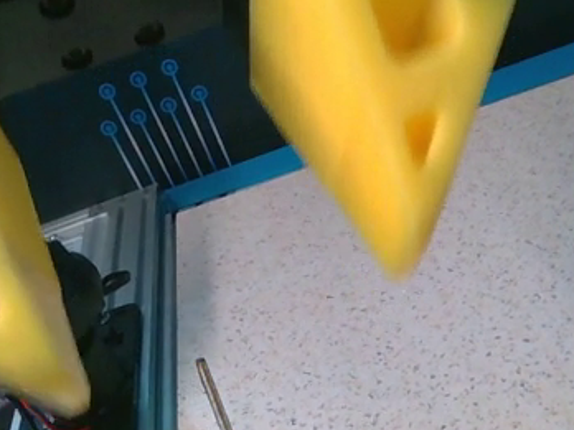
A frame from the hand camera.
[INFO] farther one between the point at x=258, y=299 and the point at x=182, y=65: the point at x=182, y=65
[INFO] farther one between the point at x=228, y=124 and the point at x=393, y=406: the point at x=228, y=124
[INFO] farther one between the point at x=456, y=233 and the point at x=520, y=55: the point at x=520, y=55
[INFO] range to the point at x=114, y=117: 0.723 m
